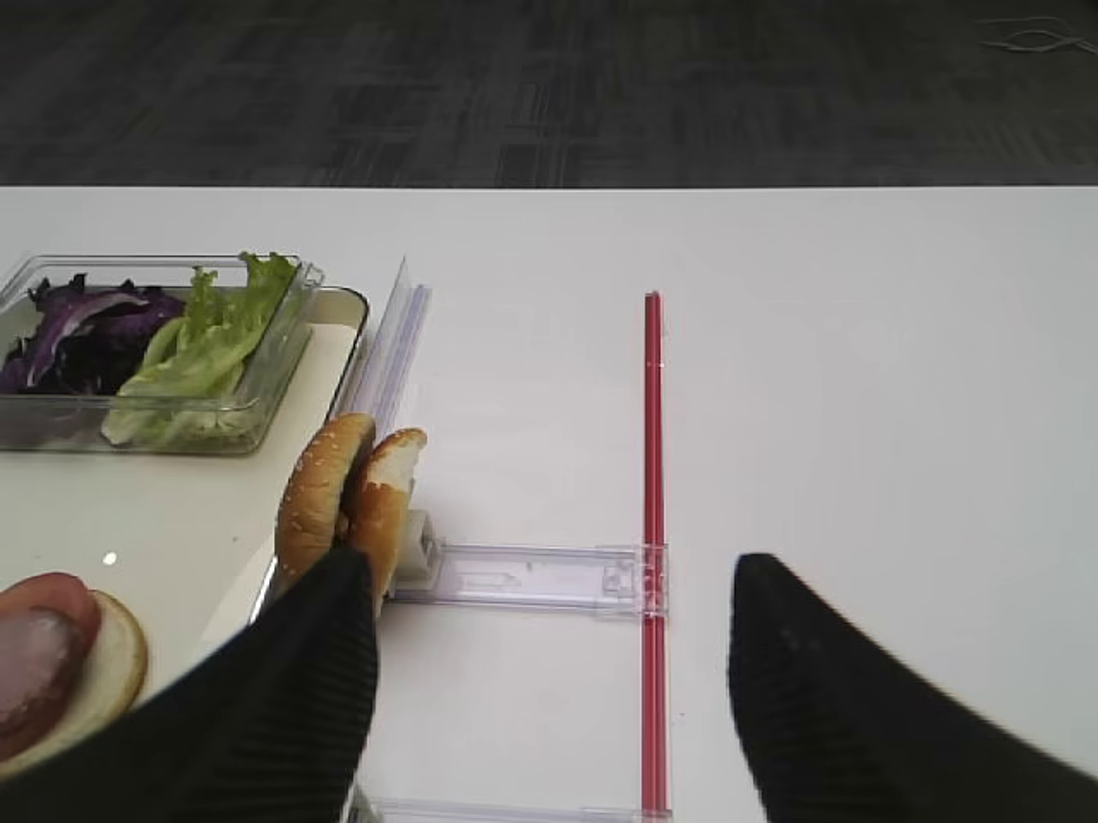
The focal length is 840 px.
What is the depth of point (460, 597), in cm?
41.4
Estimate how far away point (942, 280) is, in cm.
57.2
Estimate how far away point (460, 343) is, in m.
0.55
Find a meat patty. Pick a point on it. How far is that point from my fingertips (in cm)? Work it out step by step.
Where the fingertips would meet: pixel (552, 617), depth ~ 11.9 cm
Meat patty: pixel (40, 638), depth ~ 36.7 cm
Ahead = object depth - fingertip depth = 36.7 - 11.9 = 24.8 cm
Right of the fingertips ~ -22.3 cm
Down from the fingertips ~ 7.7 cm
Total distance = sqrt(ahead**2 + right**2 + down**2) = sqrt(24.8**2 + (-22.3)**2 + 7.7**2) = 34.2 cm
